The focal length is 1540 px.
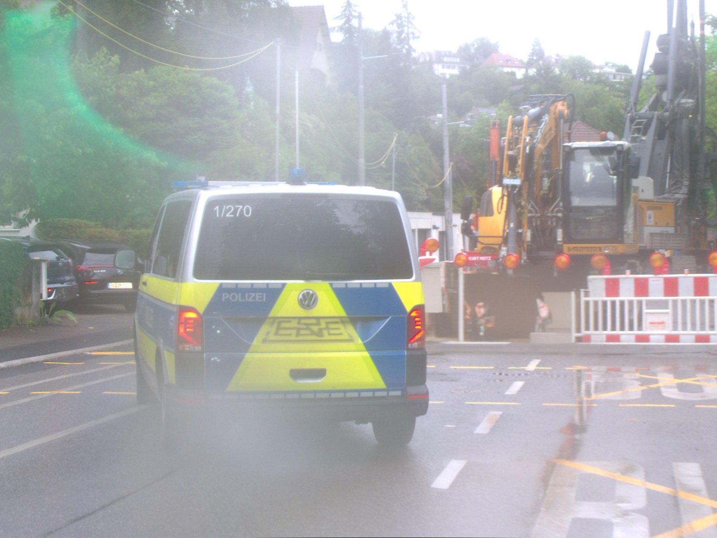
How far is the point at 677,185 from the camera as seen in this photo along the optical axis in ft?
161

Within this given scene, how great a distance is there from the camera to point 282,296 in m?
10.1

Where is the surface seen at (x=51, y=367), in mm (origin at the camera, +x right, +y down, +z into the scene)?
(-3780, 1200, 18953)

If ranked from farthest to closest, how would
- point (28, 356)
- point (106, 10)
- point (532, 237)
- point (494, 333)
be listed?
point (106, 10) → point (532, 237) → point (494, 333) → point (28, 356)

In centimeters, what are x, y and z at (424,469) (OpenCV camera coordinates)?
(45, 134, 1035)

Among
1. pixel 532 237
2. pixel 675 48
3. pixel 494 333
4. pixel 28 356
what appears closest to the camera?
pixel 28 356

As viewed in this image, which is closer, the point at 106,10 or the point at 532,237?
the point at 532,237

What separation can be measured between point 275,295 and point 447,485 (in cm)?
166

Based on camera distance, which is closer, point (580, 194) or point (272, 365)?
point (272, 365)

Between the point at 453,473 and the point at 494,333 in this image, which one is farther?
the point at 494,333

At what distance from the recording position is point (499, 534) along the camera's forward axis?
8.22 meters

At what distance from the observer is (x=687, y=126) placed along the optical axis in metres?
49.3

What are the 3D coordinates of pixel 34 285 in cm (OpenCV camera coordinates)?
(-539, 28, 2560)

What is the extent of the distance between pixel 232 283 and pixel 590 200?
1594cm

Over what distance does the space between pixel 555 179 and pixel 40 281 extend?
8849 mm

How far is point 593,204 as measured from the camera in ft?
82.7

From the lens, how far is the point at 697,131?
4909cm

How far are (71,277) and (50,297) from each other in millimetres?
2516

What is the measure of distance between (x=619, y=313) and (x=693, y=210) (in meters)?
28.9

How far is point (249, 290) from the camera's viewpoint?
1011cm

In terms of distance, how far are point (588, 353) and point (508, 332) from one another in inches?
49.3

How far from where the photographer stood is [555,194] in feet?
86.1

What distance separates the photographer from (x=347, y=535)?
8.19m
